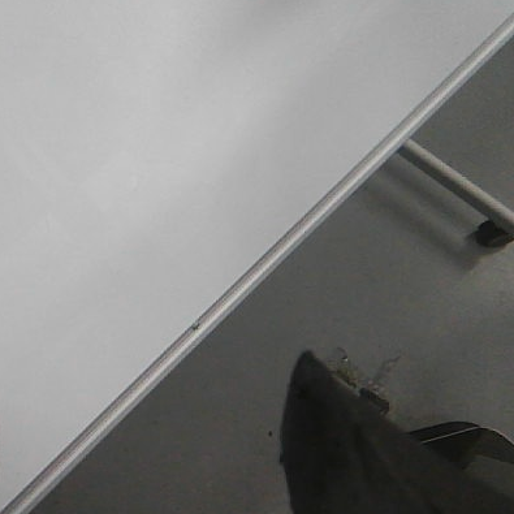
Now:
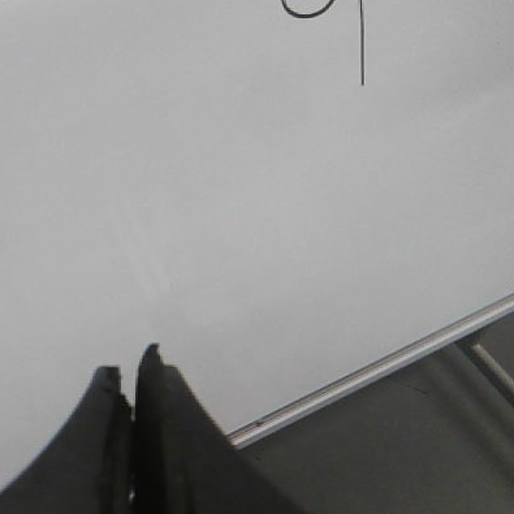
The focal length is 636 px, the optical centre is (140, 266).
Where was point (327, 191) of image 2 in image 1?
[202, 43]
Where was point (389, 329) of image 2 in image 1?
[311, 177]
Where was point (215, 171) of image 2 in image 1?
[54, 61]
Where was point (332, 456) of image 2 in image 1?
[280, 281]
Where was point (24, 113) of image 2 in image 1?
out of view
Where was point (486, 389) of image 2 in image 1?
[409, 170]
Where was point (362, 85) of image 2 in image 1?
out of view
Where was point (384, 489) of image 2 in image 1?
[335, 297]
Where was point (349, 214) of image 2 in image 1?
[235, 61]
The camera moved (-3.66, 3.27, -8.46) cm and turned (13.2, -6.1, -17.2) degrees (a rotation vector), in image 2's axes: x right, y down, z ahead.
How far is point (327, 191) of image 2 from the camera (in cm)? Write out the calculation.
Same point in image 1: (202, 43)
Lens distortion: small
Without the rotation = (202, 43) rotated by (-13.2, 6.1, 17.2) degrees = (306, 230)
Shift in y = 230 − 191 = 39 px
Pixels from centre = 230 − 266 = -36 px
Depth = (focal length × move down − pixels from centre × move ahead) ÷ shift = (636 × 3.27 − (-36) × (-8.46)) ÷ 39 = (2079.72 − 304.56) ÷ 39 = 1775.16 ÷ 39 = 45.5 cm
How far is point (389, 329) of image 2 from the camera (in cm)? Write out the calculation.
Same point in image 1: (311, 177)
Lens distortion: small
Without the rotation = (311, 177) rotated by (-13.2, 6.1, 17.2) degrees = (383, 389)
Shift in y = 389 − 329 = 60 px
Pixels from centre = 389 − 266 = 123 px
Depth = (focal length × move down − pixels from centre × move ahead) ÷ shift = (636 × 3.27 − 123 × (-8.46)) ÷ 60 = (2079.72 − (-1040.58)) ÷ 60 = 3120.3 ÷ 60 = 52.0 cm
